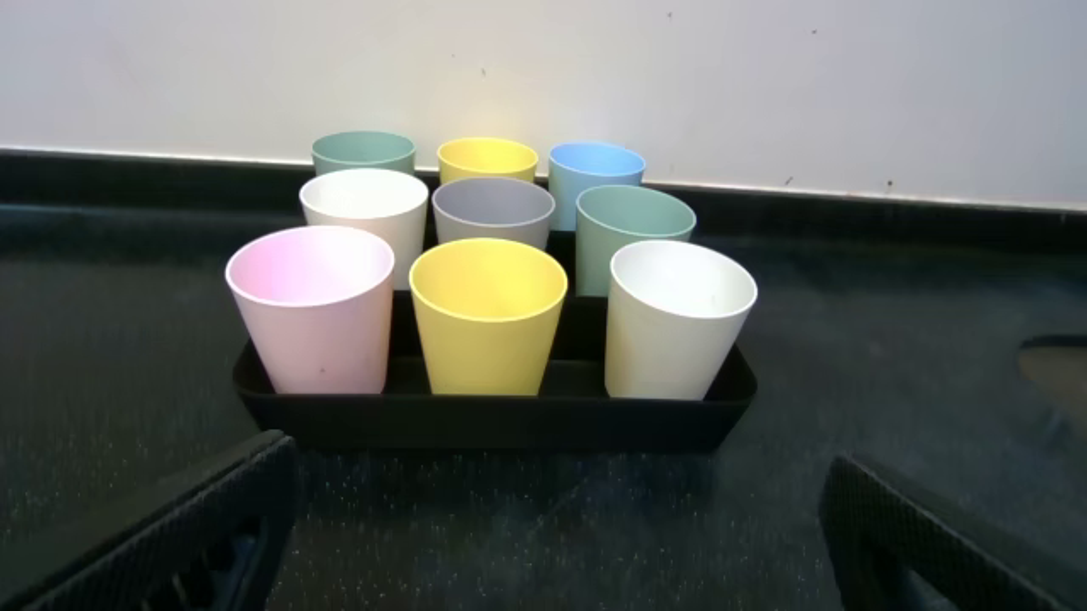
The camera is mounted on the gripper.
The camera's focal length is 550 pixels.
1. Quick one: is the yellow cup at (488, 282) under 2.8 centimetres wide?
No.
